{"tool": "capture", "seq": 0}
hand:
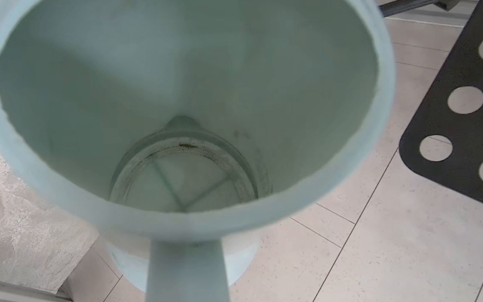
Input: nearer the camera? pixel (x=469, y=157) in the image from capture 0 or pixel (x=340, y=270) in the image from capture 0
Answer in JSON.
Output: {"result": "pixel (x=469, y=157) in the image from capture 0"}
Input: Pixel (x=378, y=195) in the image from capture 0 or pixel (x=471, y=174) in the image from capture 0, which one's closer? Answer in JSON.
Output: {"result": "pixel (x=471, y=174) in the image from capture 0"}
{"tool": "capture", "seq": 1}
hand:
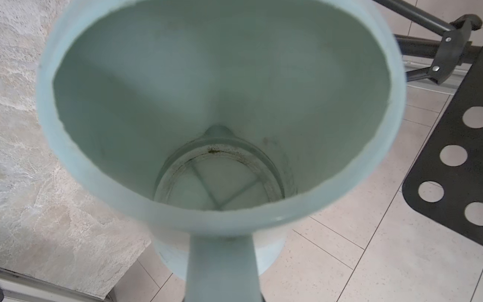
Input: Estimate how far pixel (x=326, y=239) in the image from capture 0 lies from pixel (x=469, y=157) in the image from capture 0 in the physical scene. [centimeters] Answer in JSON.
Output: {"result_cm": 20}
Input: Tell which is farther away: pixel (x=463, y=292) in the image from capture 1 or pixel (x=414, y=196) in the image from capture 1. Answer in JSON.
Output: {"result": "pixel (x=463, y=292) in the image from capture 1"}
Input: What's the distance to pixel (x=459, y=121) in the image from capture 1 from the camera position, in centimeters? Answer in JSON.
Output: {"result_cm": 30}
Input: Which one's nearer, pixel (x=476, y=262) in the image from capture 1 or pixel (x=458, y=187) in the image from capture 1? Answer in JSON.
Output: {"result": "pixel (x=458, y=187) in the image from capture 1"}
